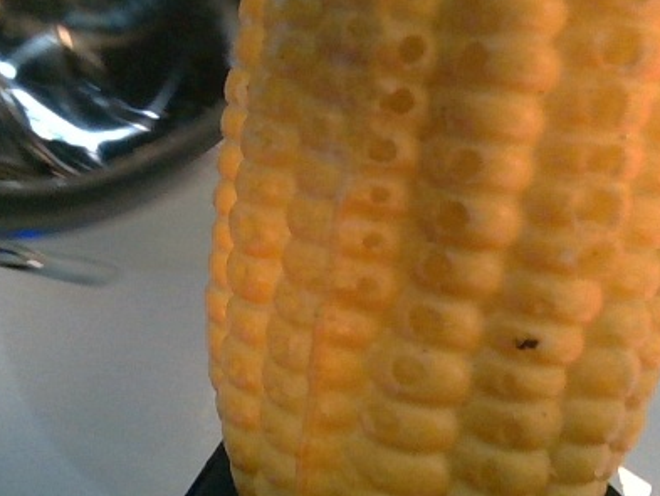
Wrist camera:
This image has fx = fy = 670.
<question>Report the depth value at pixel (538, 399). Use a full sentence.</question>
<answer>Pixel (538, 399) appears at a camera distance of 5.8 cm.</answer>
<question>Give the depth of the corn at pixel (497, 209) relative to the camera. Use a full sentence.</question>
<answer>From the lens, the corn at pixel (497, 209) is about 5.6 cm away.</answer>
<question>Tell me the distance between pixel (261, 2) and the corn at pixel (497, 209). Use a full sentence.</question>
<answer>Taking depth into account, pixel (261, 2) and the corn at pixel (497, 209) are 3.1 cm apart.</answer>
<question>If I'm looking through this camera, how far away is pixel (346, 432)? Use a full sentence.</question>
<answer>The distance from the camera to pixel (346, 432) is 6.2 cm.</answer>
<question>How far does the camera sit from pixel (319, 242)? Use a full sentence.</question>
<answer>Seen from the camera, pixel (319, 242) lies at a depth of 6.1 cm.</answer>
